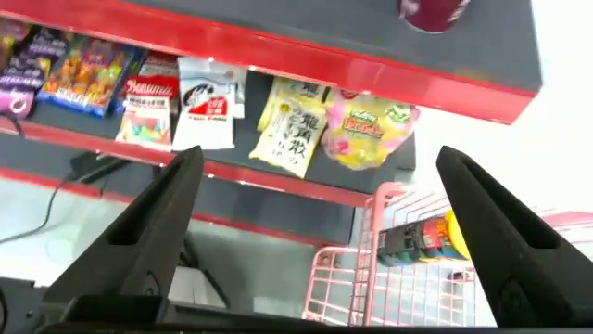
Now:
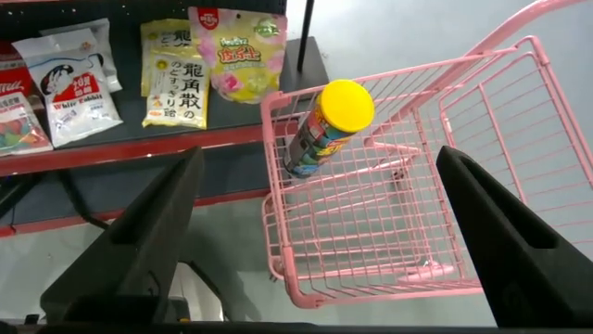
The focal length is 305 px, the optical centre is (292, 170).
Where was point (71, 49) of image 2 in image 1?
[218, 73]
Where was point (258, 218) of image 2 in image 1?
[304, 265]
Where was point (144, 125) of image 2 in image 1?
[250, 156]
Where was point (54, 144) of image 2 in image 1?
[173, 147]
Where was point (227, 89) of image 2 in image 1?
[336, 150]
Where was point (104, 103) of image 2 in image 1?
[226, 126]
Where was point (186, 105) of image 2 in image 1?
[294, 151]
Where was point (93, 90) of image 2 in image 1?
[222, 112]
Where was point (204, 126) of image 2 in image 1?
[302, 175]
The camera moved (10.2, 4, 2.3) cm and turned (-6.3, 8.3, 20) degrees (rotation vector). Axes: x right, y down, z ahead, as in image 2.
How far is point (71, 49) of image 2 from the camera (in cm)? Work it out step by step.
Match in image 1: (218, 73)
Lens distortion: small
Without the rotation = (218, 73) rotated by (6.3, -8.3, -20) degrees = (128, 71)
Parallax in x = 128 − 71 = 57 px
Pixels from centre = 128 − 292 = -164 px
Depth = (focal length × move right − pixels from centre × move ahead) ÷ parallax = (305 × 10.2 − (-164) × 2.3) ÷ 57 = (3111 − (-377.2)) ÷ 57 = 3488.2 ÷ 57 = 61.2 cm
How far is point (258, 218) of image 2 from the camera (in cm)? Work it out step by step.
Match in image 1: (304, 265)
Lens distortion: small
Without the rotation = (304, 265) rotated by (6.3, -8.3, -20) degrees = (286, 228)
Parallax in x = 286 − 258 = 28 px
Pixels from centre = 286 − 292 = -6 px
Depth = (focal length × move right − pixels from centre × move ahead) ÷ parallax = (305 × 10.2 − (-6) × 2.3) ÷ 28 = (3111 − (-13.8)) ÷ 28 = 3124.8 ÷ 28 = 111.6 cm
